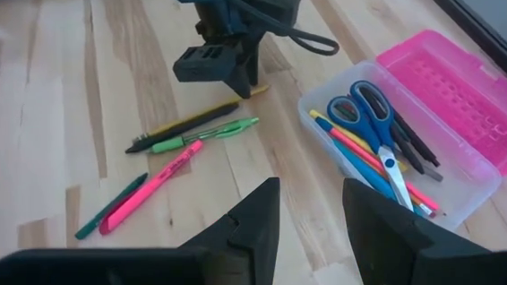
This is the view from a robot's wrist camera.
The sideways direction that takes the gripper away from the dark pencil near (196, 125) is right.
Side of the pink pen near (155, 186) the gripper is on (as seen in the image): right
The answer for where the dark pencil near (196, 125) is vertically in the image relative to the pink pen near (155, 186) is up.
